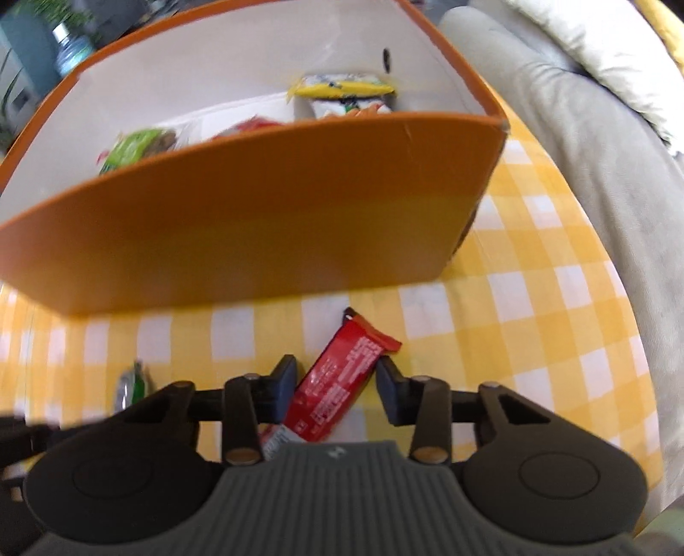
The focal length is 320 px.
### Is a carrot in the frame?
no

